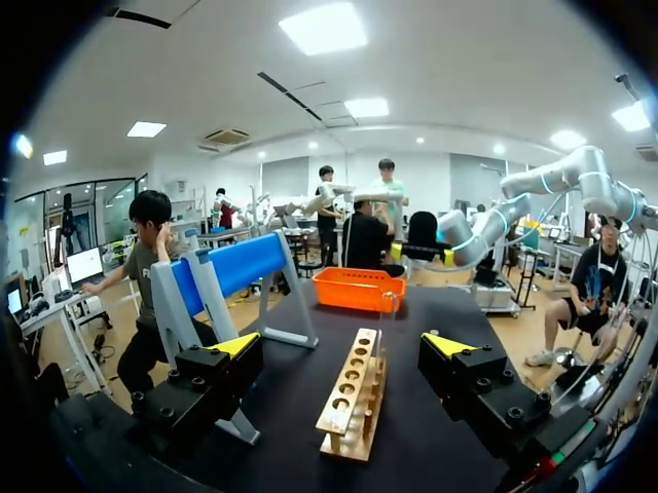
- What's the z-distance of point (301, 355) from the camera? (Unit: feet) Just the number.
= 1.5
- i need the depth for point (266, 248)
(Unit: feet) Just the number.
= 1.3
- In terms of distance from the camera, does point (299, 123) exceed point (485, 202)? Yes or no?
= no
